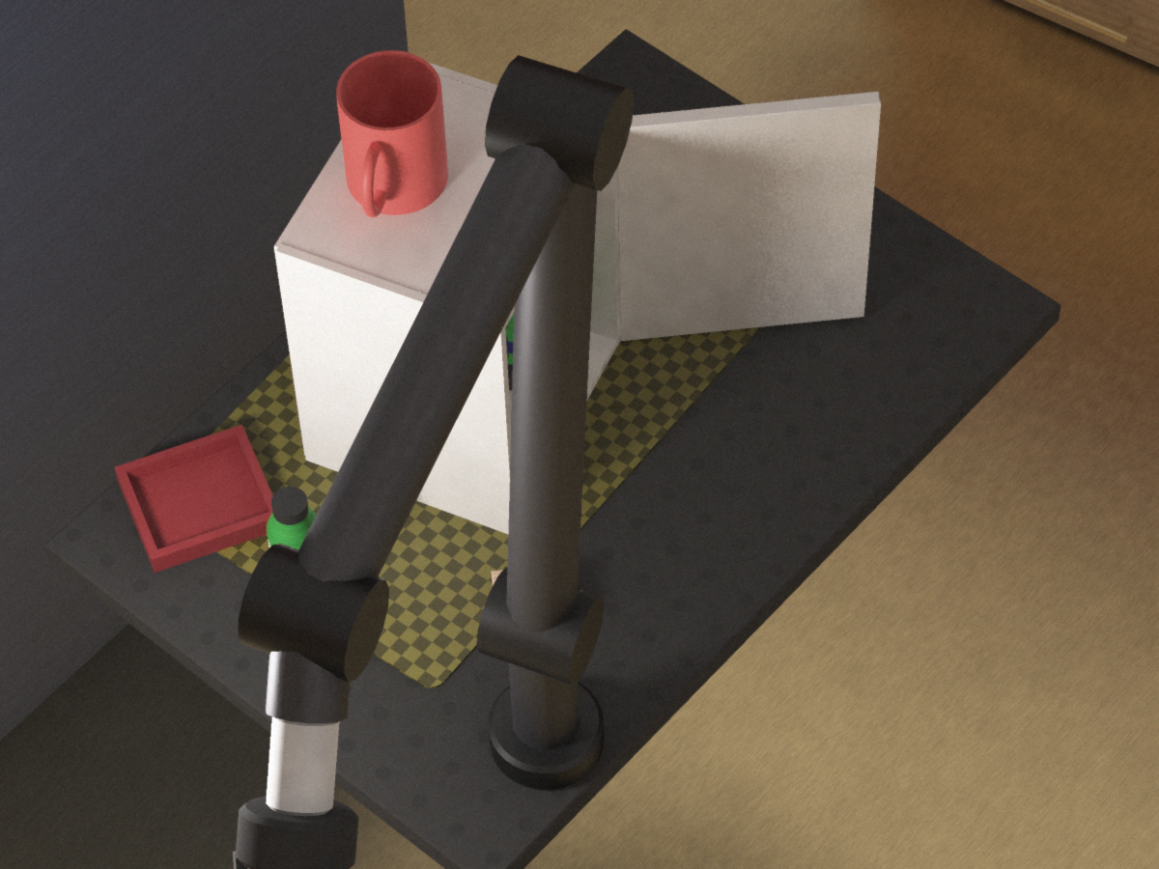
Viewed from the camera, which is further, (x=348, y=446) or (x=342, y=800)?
(x=342, y=800)

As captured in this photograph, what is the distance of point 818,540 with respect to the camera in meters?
2.99

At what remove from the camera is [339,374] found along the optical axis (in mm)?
2913

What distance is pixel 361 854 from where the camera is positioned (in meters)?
3.72

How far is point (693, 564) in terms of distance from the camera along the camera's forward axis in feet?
9.78

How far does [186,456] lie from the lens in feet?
9.97

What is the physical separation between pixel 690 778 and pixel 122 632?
2.156 ft

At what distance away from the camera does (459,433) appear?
2.90 metres

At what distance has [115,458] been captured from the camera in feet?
12.04

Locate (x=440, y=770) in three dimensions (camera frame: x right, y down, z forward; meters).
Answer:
(-0.114, 0.276, 2.871)

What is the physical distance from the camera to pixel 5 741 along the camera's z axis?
380.8 centimetres

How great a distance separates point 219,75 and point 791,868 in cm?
103.5

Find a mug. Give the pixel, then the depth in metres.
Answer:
[392,132], 2.742 metres

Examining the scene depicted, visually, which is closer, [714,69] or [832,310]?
[832,310]

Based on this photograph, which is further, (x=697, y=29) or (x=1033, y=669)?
(x=697, y=29)

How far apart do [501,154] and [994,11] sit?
216.9 centimetres

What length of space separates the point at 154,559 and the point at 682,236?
0.53 metres

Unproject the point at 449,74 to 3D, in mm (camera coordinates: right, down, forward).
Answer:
(-108, -300, 2911)
